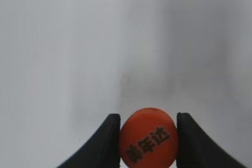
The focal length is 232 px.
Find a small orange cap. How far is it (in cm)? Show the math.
Position in the image: (149, 141)
Opposite edges: (119, 141), (178, 141)
Size in the image = 178 − 119 = 59 px
Physical size ≈ 2.6 cm
Depth = focal length × physical size ÷ size in the image = 232 × 2.6 ÷ 59 = 10.2 cm
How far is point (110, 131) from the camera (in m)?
0.097
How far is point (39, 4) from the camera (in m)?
0.153
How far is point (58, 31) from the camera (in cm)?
15.2
